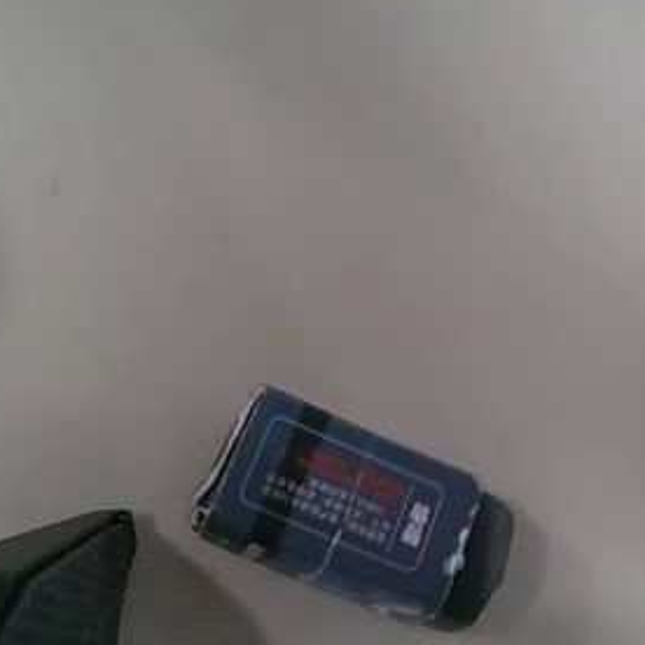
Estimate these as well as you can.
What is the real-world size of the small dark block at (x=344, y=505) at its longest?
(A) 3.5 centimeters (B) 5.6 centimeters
(A)

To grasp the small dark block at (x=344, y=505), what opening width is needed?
1.8 centimeters

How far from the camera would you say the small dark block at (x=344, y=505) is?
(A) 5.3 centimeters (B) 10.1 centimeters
(B)

